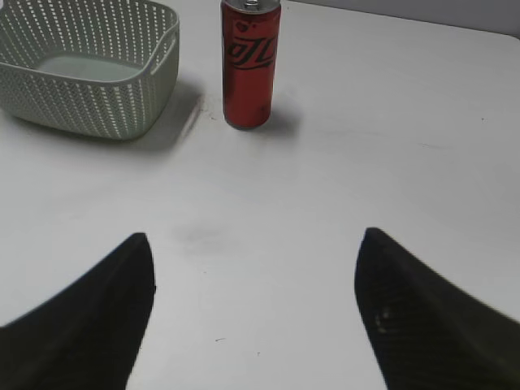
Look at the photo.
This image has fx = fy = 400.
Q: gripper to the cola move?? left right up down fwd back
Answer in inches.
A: left by 0.0; up by 0.7; forward by 11.5
